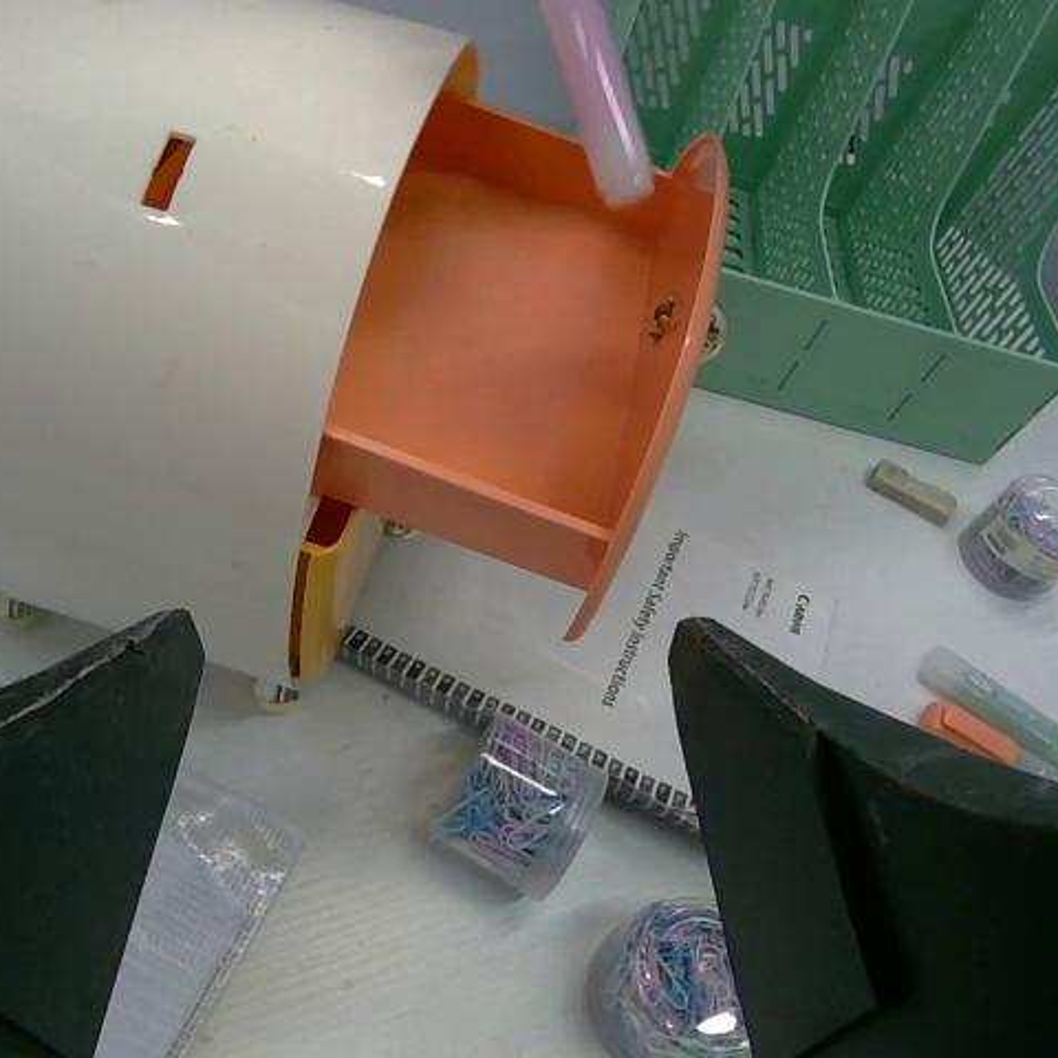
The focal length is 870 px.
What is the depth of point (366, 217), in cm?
21.8
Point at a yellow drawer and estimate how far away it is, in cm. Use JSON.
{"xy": [314, 596], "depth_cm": 25.6}
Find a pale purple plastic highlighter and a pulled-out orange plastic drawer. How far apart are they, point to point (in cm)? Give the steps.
Pale purple plastic highlighter: at (594, 100), depth ≈ 21.8 cm
Pulled-out orange plastic drawer: at (503, 333), depth ≈ 29.8 cm
Difference across the image ≈ 4.5 cm
Depth difference = 29.8 - 21.8 = 8.0 cm
Distance = sqrt(difference across the image^2 + depth difference^2) = sqrt(4.5^2 + 8.0^2) = 9.2 cm
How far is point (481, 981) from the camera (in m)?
0.344
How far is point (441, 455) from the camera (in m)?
0.260
